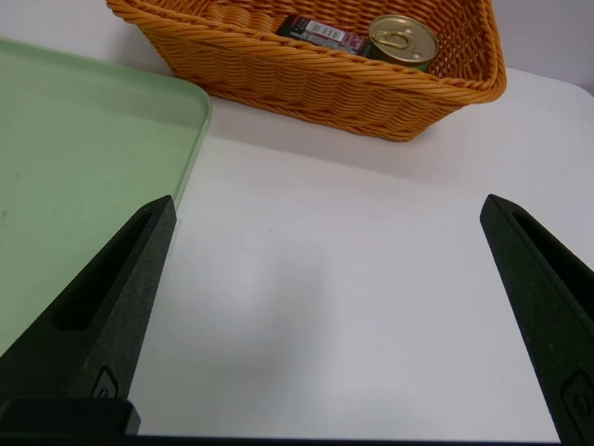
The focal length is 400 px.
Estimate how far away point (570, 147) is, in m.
0.402
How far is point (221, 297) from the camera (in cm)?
25.9
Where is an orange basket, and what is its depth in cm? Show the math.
Pixel: (348, 91)
Opposite edges: (172, 70), (505, 70)
Size in the image = 505 − 172 = 333 px
Real size ≈ 25.9 cm
Distance = focal length × real size / size in the image = 400 × 25.9 / 333 = 31.1 cm
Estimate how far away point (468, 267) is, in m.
0.303
